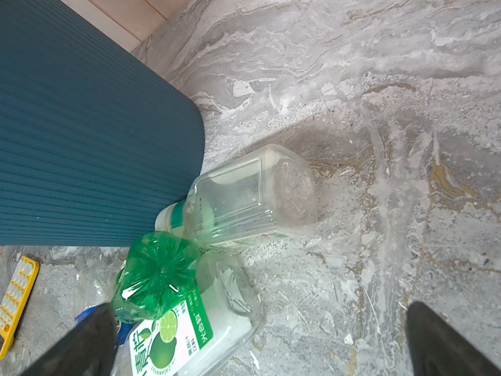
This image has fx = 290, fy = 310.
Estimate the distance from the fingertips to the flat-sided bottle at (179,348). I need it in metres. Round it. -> 0.17
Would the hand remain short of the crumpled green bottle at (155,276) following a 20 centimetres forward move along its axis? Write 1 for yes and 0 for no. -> 0
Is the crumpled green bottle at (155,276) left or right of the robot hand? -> left
